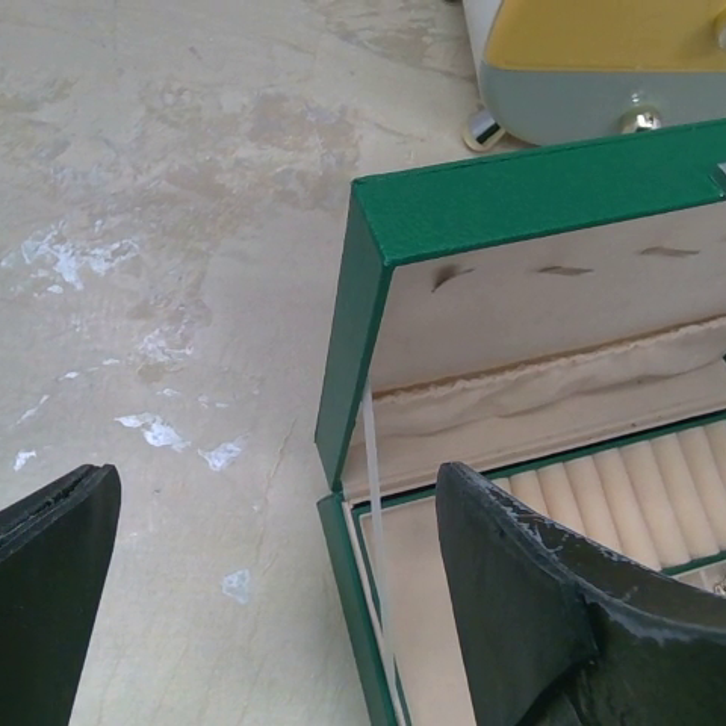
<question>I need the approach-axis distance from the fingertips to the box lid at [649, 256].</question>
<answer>101 millimetres</answer>
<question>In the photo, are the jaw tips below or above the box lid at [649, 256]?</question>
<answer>below</answer>
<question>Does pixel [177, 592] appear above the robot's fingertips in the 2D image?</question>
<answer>no</answer>
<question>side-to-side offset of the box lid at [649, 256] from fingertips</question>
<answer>right: 128 millimetres</answer>
